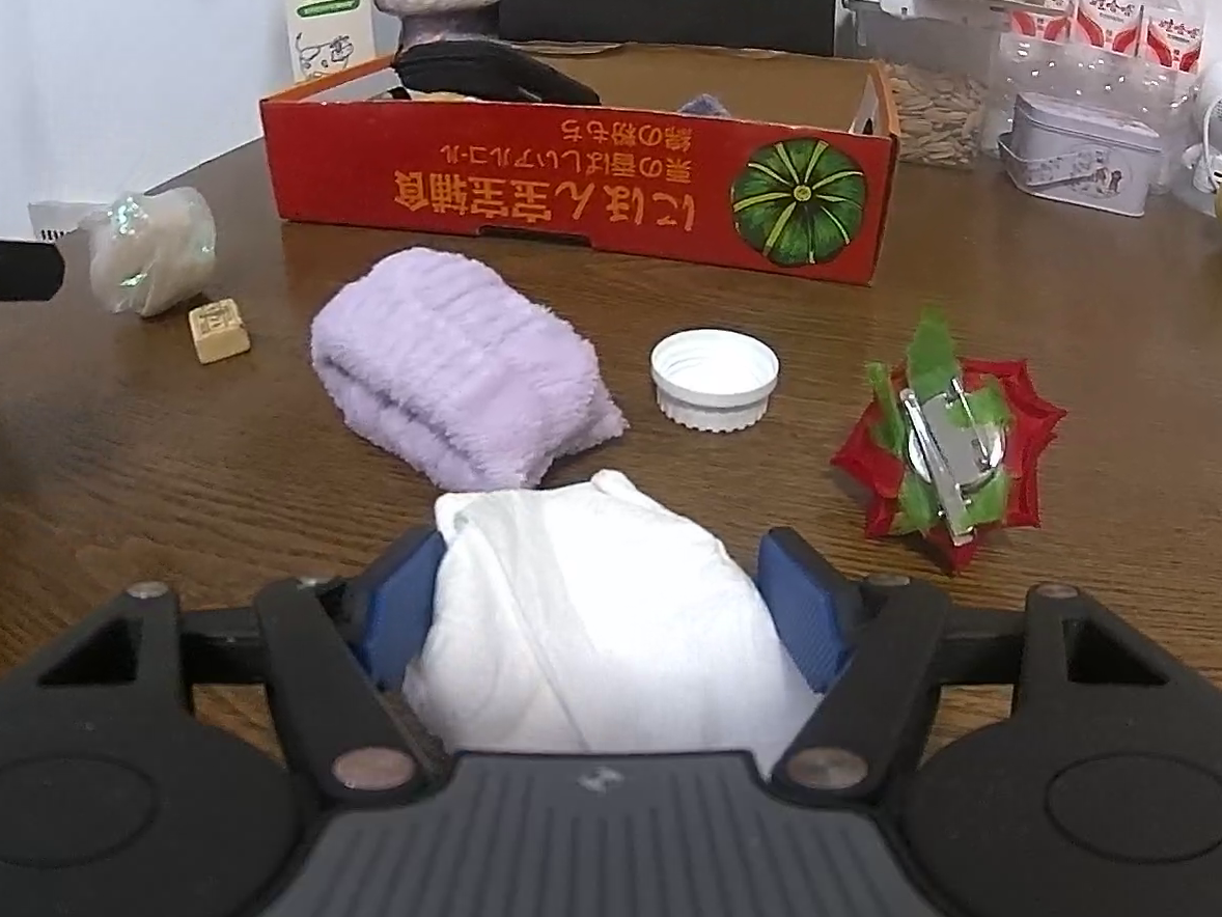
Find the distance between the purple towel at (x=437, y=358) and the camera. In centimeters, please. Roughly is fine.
roughly 21cm
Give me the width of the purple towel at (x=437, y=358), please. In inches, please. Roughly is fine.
roughly 2in
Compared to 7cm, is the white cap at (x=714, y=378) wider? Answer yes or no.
no
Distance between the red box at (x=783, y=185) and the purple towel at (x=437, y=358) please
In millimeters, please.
roughly 180mm
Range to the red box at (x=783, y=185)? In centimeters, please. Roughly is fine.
roughly 32cm
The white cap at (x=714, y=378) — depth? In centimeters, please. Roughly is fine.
roughly 24cm
